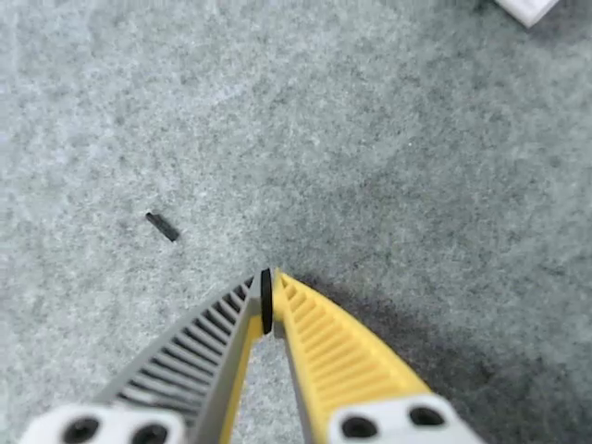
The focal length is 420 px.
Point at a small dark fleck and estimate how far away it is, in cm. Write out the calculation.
Pixel: (162, 227)
Edges: (149, 211), (176, 239)
Span in pixels = √((176 − 149)² + (239 − 211)²) = 39 px
Physical span ≈ 1.4 cm
Distance from the camera = focal length × physical span / span in pixels = 420 × 1.4 / 39 = 15.1 cm
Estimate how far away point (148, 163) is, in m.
0.145
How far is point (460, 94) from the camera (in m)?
0.130
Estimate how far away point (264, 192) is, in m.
0.138
